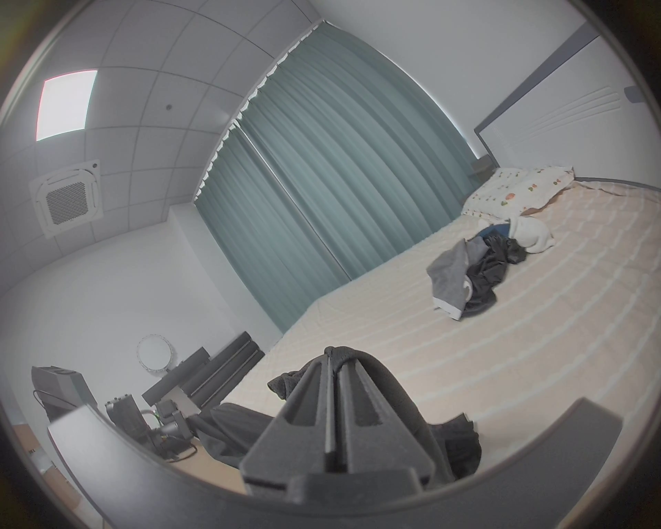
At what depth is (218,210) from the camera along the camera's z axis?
96.21 inches

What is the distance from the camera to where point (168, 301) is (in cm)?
203.6

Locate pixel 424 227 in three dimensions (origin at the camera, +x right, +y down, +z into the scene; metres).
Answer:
(0.885, -0.349, 1.528)

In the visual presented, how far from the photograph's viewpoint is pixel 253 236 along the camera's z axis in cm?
233.6

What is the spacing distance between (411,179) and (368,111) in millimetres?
758

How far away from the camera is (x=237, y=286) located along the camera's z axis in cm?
265.5

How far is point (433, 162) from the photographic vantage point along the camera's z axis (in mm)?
1301

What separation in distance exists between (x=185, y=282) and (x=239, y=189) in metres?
1.682

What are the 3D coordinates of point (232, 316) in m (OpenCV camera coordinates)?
(-1.468, 0.785, 2.442)

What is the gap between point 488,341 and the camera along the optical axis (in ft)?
0.939

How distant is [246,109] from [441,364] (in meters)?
2.901

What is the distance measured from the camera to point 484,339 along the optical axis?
29.8 cm

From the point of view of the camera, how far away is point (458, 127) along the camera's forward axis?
3.443 feet

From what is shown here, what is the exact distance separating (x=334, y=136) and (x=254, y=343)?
2.876m

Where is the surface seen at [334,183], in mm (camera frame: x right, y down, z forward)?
(51, -814, 1692)

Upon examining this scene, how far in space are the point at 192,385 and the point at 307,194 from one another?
8.587 feet

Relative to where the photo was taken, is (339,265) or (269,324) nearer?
(339,265)

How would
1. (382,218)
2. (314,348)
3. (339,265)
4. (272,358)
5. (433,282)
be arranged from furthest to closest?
1. (339,265)
2. (382,218)
3. (272,358)
4. (314,348)
5. (433,282)

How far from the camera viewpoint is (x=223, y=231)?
8.385 feet

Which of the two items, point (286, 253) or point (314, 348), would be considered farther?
point (286, 253)

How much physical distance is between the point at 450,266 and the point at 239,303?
2.788 m

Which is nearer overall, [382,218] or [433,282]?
[433,282]

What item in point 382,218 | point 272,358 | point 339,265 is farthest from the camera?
point 339,265
